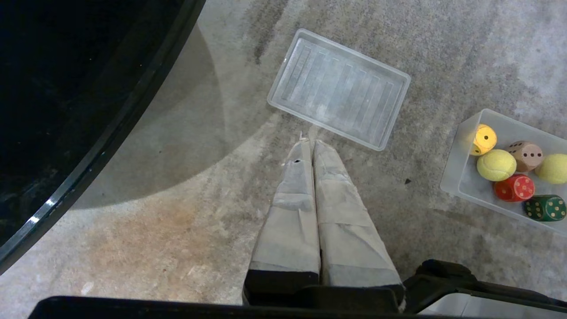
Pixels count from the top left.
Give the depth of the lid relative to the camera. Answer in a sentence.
Its depth is about 62.8 cm.

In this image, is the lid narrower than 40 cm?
Yes.

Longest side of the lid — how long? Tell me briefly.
Around 27.7 cm long.

